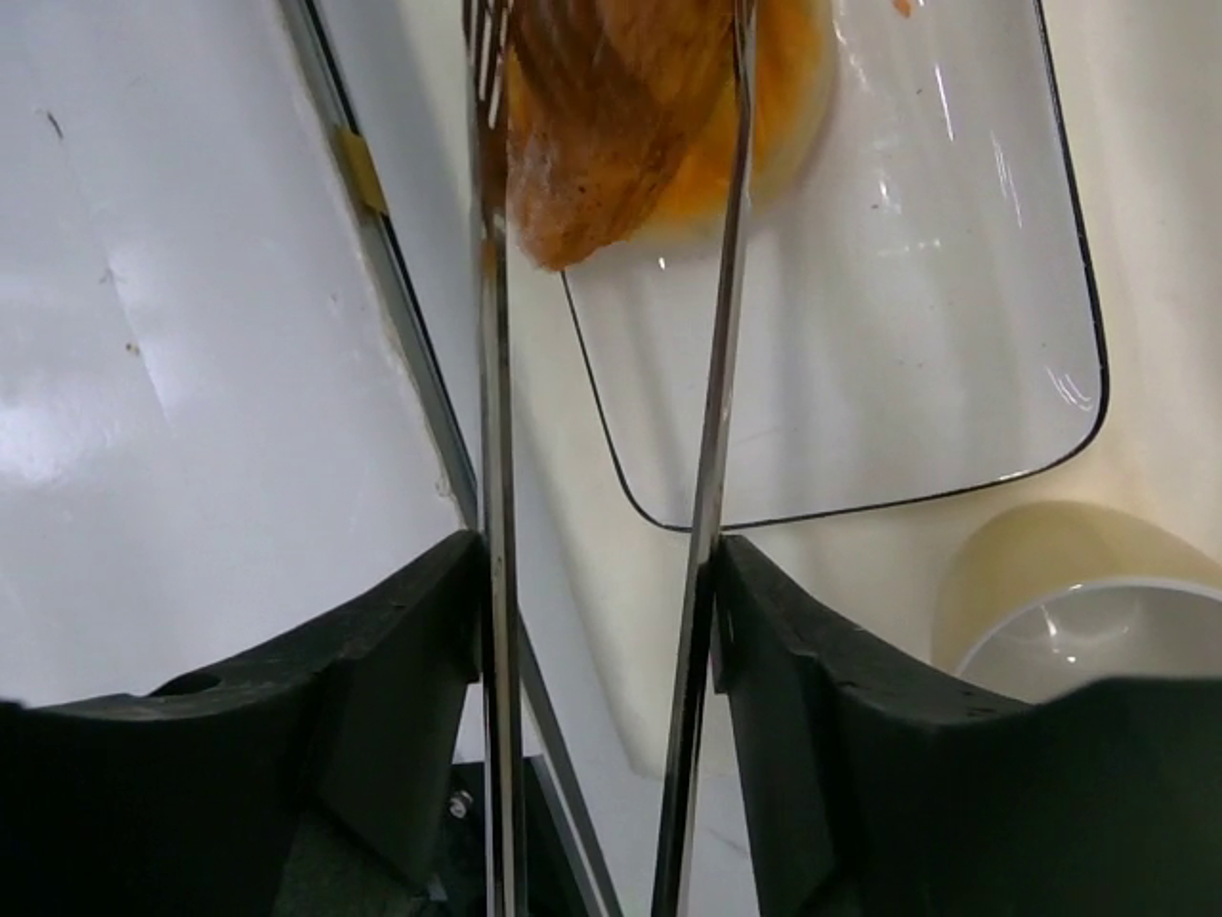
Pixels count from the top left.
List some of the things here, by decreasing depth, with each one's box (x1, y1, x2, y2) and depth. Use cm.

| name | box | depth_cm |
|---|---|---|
| white enamel tray | [0, 0, 458, 705] | 36.7 |
| white enamel tray | [567, 0, 1106, 527] | 23.8 |
| cream cup | [932, 502, 1222, 703] | 16.2 |

